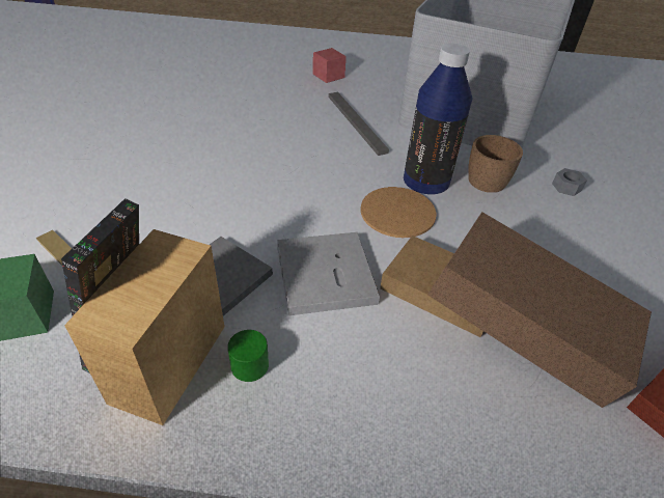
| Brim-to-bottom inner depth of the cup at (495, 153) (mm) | 47 |
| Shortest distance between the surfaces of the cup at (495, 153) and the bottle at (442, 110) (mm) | 19 |
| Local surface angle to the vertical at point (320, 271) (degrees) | 90 |
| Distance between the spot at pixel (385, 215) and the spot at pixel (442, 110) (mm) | 130 |
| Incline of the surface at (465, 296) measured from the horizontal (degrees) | 90 |
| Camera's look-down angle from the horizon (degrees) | 44 |
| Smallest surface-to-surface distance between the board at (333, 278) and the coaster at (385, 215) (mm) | 27 |
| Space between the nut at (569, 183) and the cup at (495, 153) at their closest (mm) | 57 |
